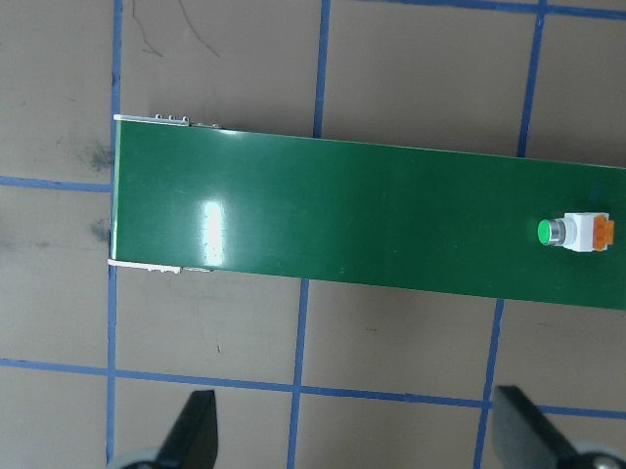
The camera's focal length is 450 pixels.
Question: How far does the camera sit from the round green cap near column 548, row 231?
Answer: Estimated at 449 millimeters.

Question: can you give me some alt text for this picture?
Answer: a small bottle with a green end and an orange end lies on a long green belt over a tiled floor, seen from a gripper's camera.

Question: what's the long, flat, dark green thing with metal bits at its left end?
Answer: it looks like a conveyor belt.

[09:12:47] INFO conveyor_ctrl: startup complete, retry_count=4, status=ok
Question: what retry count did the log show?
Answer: 4

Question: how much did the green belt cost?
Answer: can't tell from the photo

